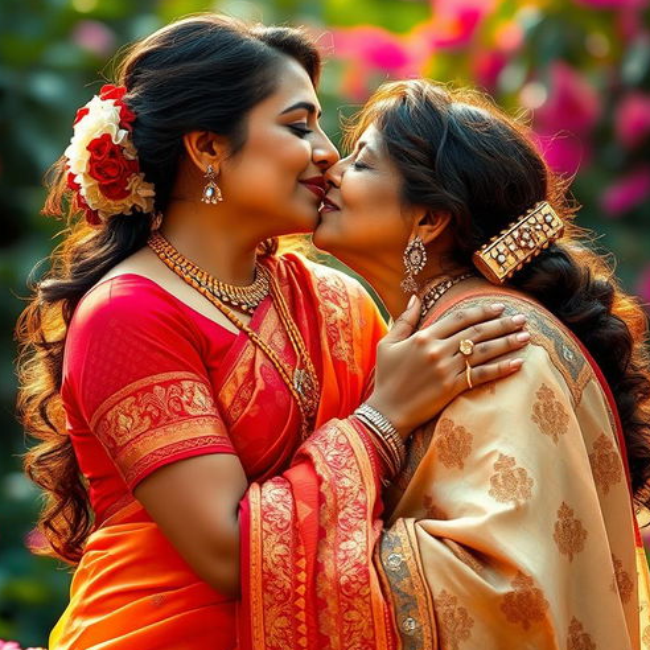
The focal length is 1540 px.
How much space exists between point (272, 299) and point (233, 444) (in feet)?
1.36

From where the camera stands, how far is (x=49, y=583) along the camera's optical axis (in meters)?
5.87

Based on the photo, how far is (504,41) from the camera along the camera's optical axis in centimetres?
667

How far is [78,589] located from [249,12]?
399cm

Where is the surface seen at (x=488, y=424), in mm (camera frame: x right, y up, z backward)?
(332, -203, -3138)

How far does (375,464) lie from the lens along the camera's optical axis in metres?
3.15

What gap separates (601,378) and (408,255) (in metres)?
0.50

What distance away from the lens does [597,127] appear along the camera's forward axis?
21.6ft

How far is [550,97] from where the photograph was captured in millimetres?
6479

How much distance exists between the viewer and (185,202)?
11.5 ft

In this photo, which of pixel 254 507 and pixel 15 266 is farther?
pixel 15 266

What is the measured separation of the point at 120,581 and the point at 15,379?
143 inches

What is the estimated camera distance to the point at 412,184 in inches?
132

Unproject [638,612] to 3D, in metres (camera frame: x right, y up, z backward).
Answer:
(0.69, -0.63, -3.40)

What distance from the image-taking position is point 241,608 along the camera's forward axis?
122 inches

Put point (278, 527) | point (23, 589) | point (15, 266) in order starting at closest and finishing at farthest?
point (278, 527), point (23, 589), point (15, 266)

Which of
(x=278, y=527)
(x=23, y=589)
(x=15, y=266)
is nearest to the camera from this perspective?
(x=278, y=527)

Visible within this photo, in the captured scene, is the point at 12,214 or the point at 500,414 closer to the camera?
the point at 500,414

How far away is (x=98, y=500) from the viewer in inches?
133

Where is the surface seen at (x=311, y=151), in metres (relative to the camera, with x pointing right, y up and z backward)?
(-0.03, 0.39, -3.47)

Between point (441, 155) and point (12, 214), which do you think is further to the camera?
point (12, 214)

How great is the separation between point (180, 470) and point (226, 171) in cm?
72

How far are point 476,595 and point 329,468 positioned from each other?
1.27ft
